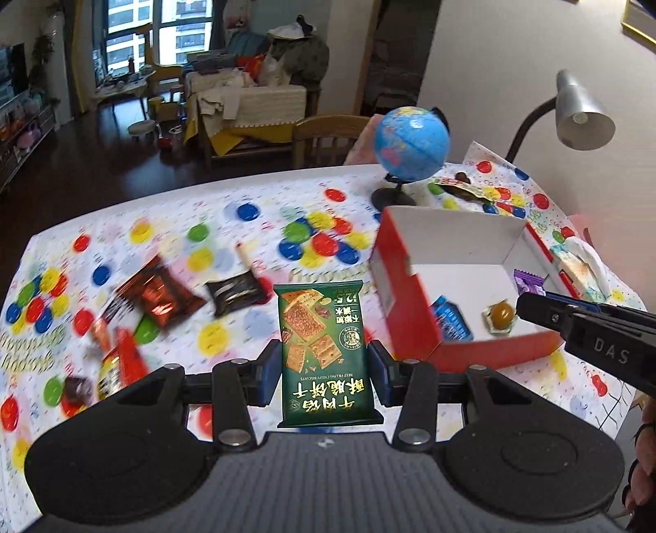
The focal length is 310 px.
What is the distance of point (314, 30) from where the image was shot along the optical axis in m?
1.68

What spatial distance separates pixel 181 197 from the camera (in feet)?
1.78

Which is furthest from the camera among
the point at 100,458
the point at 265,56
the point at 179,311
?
the point at 265,56

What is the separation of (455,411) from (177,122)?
294.2cm

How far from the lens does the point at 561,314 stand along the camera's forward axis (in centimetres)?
12.9

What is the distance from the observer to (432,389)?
8.2 centimetres

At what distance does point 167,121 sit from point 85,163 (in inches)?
34.99

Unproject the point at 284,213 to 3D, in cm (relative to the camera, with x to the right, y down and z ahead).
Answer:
(-7.2, -10.6, 53.8)

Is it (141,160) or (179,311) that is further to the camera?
(141,160)

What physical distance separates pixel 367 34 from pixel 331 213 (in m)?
1.94

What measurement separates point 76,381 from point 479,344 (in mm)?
448

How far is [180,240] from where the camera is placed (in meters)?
0.46

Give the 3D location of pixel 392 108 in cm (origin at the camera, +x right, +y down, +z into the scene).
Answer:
(78.8, -191.0, 313.3)

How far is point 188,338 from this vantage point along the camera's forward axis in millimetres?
349

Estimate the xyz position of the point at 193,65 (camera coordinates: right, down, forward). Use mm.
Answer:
(-1217, -1928, 2180)

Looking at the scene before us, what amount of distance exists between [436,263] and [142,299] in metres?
0.45

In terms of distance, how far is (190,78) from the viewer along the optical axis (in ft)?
6.63

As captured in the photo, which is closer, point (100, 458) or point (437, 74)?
point (100, 458)

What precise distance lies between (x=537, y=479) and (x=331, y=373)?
10.3 cm

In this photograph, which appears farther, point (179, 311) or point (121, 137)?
point (121, 137)

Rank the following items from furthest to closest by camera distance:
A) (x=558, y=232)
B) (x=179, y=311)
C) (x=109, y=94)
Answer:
(x=109, y=94), (x=558, y=232), (x=179, y=311)

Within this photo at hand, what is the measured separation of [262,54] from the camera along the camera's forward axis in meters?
2.06

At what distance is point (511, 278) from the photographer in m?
0.49
